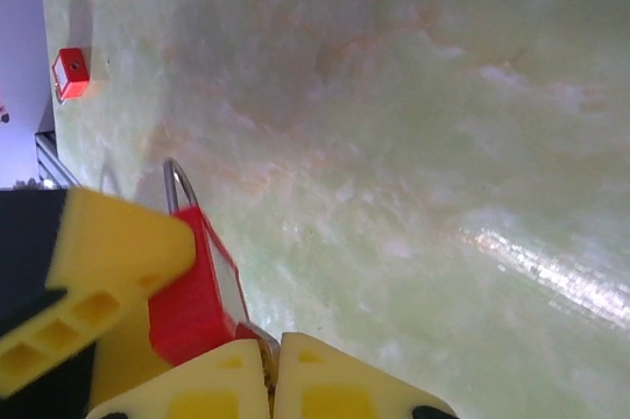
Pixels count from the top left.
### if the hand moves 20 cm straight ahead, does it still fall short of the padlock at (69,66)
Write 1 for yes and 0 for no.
1

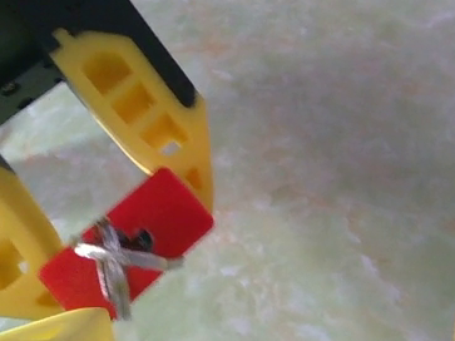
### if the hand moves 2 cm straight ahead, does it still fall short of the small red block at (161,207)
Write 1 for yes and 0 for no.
1

